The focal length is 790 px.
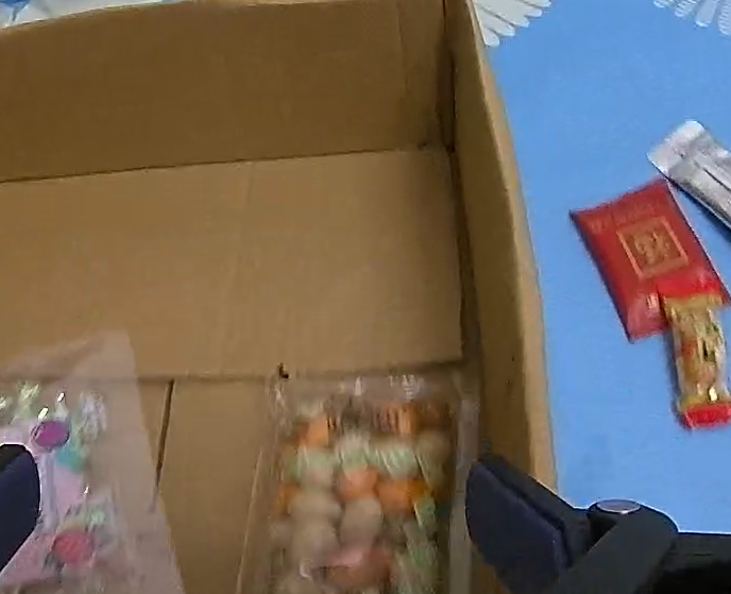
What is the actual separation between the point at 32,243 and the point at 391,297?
0.626 ft

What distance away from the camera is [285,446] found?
30.0 cm

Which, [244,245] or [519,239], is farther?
[244,245]

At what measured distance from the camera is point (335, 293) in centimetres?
35.3

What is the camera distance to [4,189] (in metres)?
0.414

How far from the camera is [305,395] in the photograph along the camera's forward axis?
1.062 ft

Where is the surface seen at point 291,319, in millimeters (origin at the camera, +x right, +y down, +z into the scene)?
(-32, 10, 347)

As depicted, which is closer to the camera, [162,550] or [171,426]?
[162,550]

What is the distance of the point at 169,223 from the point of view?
1.275ft

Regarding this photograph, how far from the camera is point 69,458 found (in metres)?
0.298

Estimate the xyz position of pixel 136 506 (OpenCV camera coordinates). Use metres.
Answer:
(-0.088, 0.083, 0.295)

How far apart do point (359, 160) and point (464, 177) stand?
6.8 centimetres

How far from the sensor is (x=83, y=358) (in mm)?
341

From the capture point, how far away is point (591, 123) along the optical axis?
17.03 inches

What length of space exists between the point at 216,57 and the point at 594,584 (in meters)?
0.328

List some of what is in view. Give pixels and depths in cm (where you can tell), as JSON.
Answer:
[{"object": "cardboard box", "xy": [492, 202]}, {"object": "orange-and-white candy bag", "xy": [355, 507], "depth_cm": 26.6}]

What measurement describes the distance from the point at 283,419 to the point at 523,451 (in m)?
0.140

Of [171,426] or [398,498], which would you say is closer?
[398,498]
